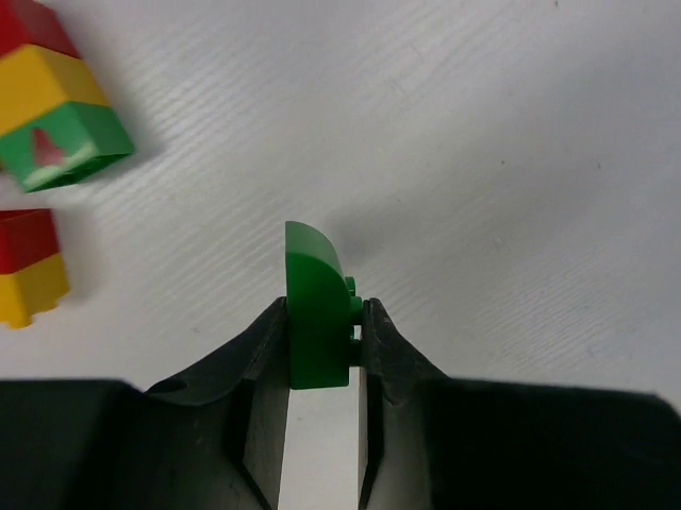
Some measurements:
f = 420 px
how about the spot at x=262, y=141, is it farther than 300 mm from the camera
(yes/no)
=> no
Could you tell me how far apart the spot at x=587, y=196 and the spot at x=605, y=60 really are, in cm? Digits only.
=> 5.5
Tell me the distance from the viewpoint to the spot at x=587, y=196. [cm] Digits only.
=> 18.2
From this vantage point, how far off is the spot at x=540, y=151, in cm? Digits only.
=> 17.6
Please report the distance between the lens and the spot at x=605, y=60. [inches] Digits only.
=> 6.6
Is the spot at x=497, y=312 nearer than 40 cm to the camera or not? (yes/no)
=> yes
